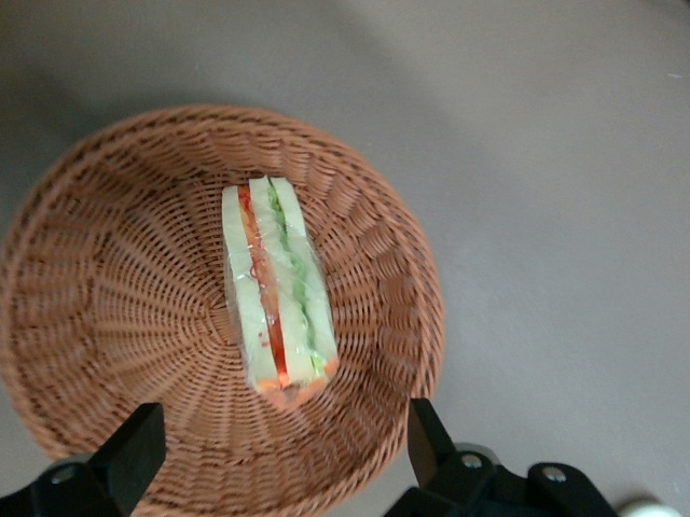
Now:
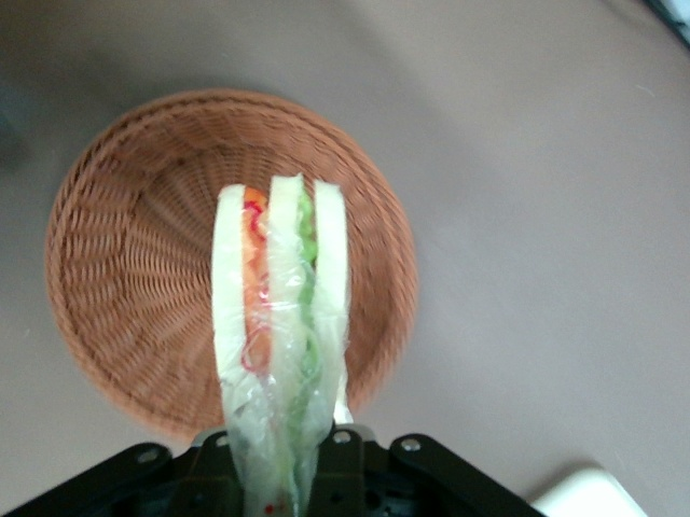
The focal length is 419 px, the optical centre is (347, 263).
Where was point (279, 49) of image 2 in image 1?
[261, 55]
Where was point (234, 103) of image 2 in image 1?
[215, 122]
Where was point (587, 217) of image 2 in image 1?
[620, 222]
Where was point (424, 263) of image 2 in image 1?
[444, 289]
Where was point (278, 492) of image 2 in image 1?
moved
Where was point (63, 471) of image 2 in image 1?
out of view
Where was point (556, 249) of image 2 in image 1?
[590, 261]
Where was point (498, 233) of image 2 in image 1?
[525, 248]
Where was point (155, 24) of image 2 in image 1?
[111, 34]
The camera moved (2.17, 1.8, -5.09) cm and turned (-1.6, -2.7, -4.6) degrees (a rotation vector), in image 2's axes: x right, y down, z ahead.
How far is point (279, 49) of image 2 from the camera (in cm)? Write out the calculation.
Same point in image 1: (261, 55)
Lens distortion: small
Without the rotation = (261, 55) rotated by (1.6, 2.7, 4.6) degrees = (298, 36)
Shift in x = 298 - 279 = 19 px
Pixels from centre = 298 - 347 = -49 px
Depth = (focal length * move right - pixels from centre * move ahead) / shift = (419 * 2.17 - (-49) * (-5.09)) / 19 = (909.23 - 249.41) / 19 = 659.82 / 19 = 34.7 cm
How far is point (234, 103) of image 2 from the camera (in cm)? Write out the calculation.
Same point in image 1: (215, 122)
Lens distortion: small
Without the rotation = (215, 122) rotated by (1.6, 2.7, 4.6) degrees = (247, 101)
Shift in x = 247 - 234 = 13 px
Pixels from centre = 247 - 347 = -100 px
Depth = (focal length * move right - pixels from centre * move ahead) / shift = (419 * 2.17 - (-100) * (-5.09)) / 13 = (909.23 - 509) / 13 = 400.23 / 13 = 30.8 cm
